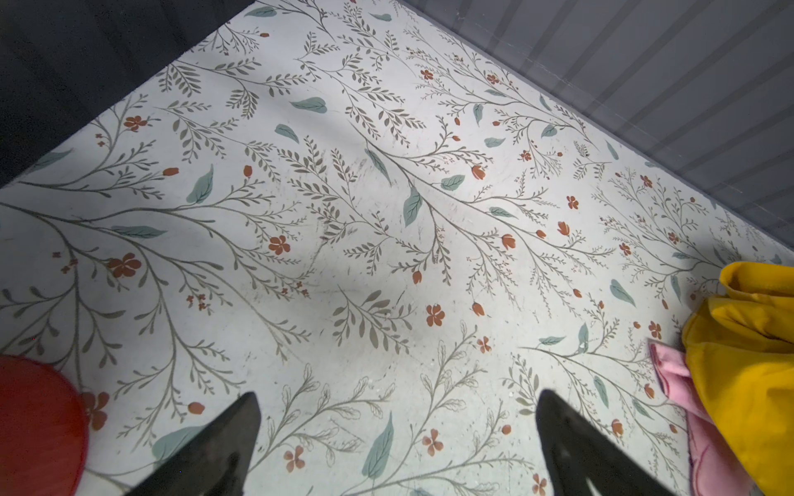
Depth-wise, along the approach, the pink garment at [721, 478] lies in front of the fingers by 0.061m.
To center the pink garment on the tool axis, the gripper moves 0.267m to the right and 0.172m down.
The distance separating the cloth at [726, 360] from the fingertips is 0.301m.
